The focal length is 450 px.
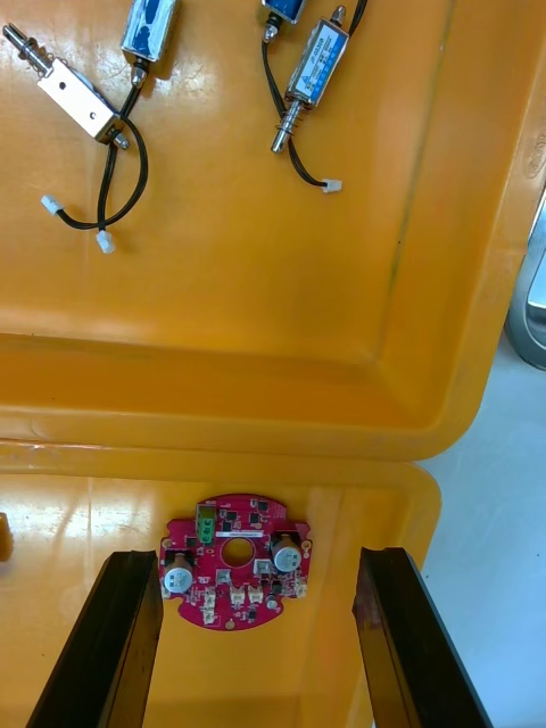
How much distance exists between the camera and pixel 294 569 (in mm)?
257

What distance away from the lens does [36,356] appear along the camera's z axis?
0.672 ft

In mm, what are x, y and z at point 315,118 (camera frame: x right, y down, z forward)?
(24, -106, 201)

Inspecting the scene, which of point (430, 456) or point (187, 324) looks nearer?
point (430, 456)

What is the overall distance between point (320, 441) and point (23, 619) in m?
0.23

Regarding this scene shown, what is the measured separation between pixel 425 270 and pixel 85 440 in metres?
0.16

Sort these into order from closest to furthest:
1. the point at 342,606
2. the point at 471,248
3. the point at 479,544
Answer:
the point at 471,248
the point at 342,606
the point at 479,544

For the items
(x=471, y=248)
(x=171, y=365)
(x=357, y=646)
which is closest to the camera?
(x=471, y=248)

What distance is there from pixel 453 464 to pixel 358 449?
11.9cm

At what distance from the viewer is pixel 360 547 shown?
24.9 centimetres

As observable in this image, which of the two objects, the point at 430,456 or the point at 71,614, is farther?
the point at 71,614

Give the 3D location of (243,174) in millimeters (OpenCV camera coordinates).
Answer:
(-8, -82, 206)

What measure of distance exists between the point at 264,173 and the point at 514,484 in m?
0.24

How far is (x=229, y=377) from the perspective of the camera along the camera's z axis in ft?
0.69

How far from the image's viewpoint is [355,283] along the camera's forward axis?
9.00 inches

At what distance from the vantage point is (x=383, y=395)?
214mm

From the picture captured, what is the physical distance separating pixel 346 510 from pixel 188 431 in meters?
0.14

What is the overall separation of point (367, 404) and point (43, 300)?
0.530 ft

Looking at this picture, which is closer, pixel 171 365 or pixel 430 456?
pixel 430 456

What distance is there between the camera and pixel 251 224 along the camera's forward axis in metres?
0.21

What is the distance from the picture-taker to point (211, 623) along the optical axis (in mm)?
272

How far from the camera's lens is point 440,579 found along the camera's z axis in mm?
306

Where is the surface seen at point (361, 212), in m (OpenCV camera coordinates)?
(0.048, -0.068, 0.217)
